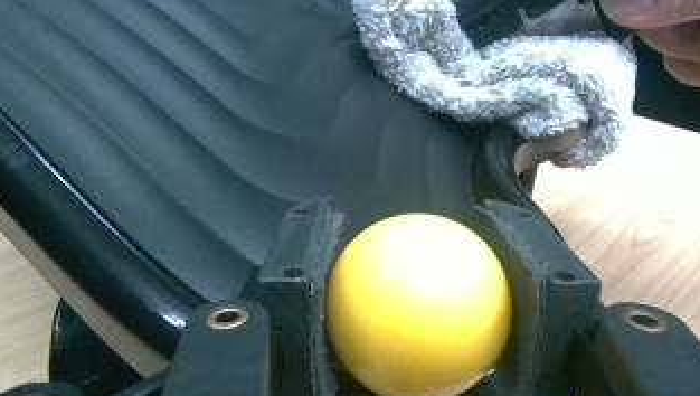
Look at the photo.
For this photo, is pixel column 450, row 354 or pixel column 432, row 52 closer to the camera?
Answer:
Pixel column 450, row 354
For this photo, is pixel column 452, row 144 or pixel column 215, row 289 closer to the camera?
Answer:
Pixel column 215, row 289
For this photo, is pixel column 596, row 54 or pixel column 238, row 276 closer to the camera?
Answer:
Pixel column 238, row 276
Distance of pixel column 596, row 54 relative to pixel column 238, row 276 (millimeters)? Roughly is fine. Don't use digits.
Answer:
One hundred sixty-five millimetres
